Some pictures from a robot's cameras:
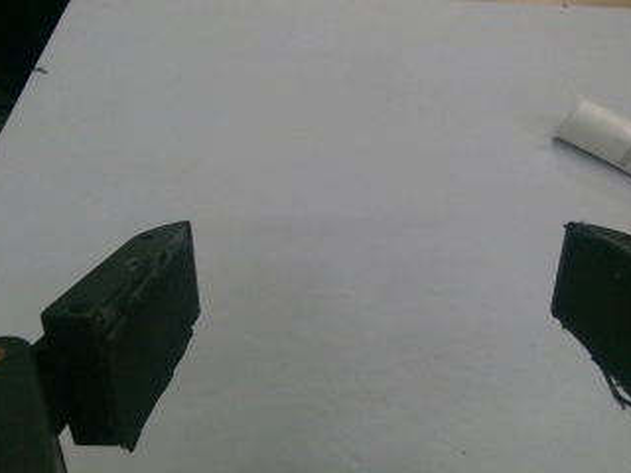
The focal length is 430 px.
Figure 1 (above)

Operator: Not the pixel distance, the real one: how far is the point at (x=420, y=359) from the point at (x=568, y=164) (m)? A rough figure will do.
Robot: 0.16
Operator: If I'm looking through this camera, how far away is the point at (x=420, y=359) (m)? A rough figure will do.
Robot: 0.16
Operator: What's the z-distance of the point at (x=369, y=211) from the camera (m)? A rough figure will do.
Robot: 0.20
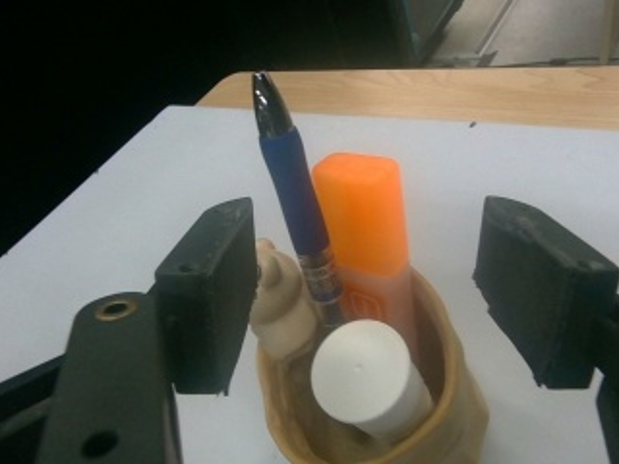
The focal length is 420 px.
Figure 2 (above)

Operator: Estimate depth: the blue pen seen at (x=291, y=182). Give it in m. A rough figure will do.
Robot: 0.12
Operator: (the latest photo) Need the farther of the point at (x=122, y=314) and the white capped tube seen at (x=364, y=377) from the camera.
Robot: white capped tube seen at (x=364, y=377)
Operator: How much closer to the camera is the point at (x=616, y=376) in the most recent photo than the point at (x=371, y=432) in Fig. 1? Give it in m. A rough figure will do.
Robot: 0.07
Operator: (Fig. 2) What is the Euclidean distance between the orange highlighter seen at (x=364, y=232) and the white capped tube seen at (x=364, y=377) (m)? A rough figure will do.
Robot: 0.04
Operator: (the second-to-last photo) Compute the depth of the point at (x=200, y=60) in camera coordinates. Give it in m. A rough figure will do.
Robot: 0.27
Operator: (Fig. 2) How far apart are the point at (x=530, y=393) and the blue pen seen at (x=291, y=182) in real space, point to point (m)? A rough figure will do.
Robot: 0.14
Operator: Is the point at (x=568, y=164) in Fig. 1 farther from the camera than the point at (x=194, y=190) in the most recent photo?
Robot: No
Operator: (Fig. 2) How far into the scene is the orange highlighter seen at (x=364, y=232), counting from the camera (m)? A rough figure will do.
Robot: 0.12
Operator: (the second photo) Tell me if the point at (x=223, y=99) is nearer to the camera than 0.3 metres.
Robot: No
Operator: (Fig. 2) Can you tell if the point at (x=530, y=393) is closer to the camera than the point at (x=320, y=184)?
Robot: No
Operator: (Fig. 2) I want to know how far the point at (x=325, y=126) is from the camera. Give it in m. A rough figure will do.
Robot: 0.37
